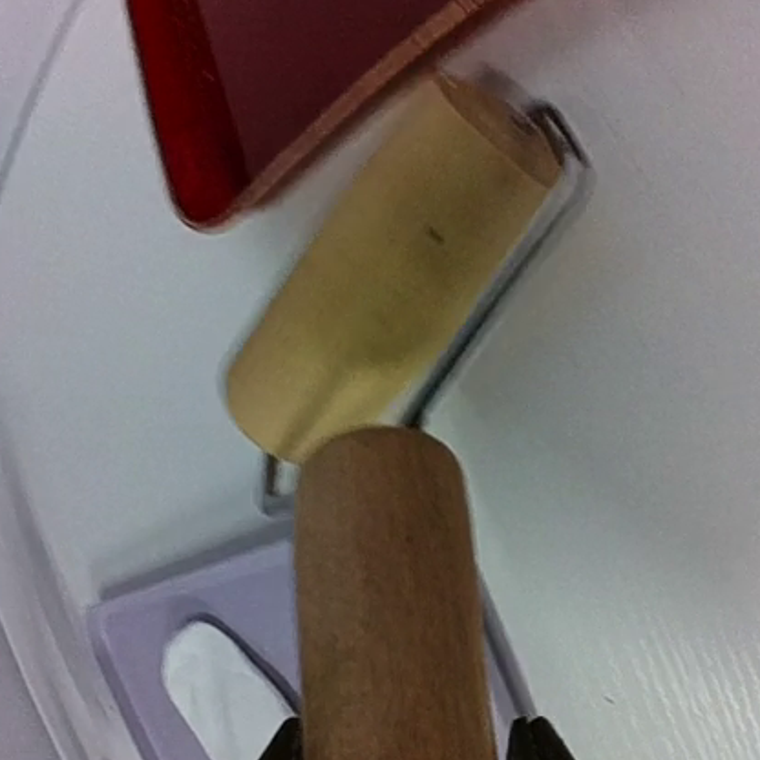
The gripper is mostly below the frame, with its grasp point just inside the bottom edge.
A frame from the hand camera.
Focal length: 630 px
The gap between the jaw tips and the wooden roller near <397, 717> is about 0.028 m.
